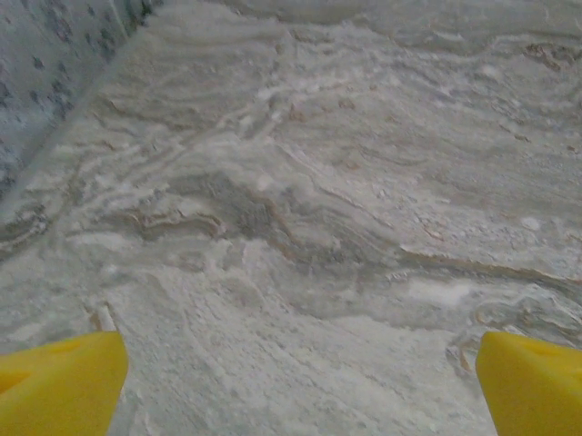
Question: Need the closer of the surface at column 490, row 408 and the surface at column 446, row 332 to the camera.
A) the surface at column 446, row 332 B) the surface at column 490, row 408
Answer: B) the surface at column 490, row 408

Question: Looking at this photo, is the surface at column 197, row 262 farther from the camera than the surface at column 496, row 57?
A) No B) Yes
Answer: A) No

Question: Could you estimate how far the surface at column 306, row 376 is from the camera?
A) 7 in B) 11 in
Answer: A) 7 in

Question: From the camera, how far is the surface at column 171, row 231?
A) 9 in B) 4 in C) 6 in D) 3 in
Answer: A) 9 in

Question: What's the depth of the surface at column 495, row 386 in this frame?
A) 6 in B) 3 in
Answer: B) 3 in

